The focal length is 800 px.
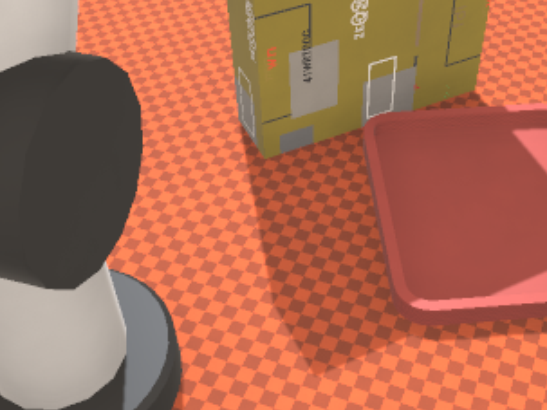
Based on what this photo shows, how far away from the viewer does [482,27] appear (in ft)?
2.089

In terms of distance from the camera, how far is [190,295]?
54.3cm

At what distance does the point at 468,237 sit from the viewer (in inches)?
22.14

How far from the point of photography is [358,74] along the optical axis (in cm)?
61.4

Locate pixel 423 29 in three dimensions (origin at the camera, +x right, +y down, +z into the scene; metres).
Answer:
(0.117, -0.136, 0.611)

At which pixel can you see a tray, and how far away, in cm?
(497, 215), 57.6 cm

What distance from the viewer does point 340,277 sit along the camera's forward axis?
21.53 inches

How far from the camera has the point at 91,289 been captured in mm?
411

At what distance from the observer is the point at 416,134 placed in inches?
25.28

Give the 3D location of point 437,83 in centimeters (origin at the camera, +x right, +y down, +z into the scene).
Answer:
(13.8, -10.1, 65.8)

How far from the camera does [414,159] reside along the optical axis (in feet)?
2.038
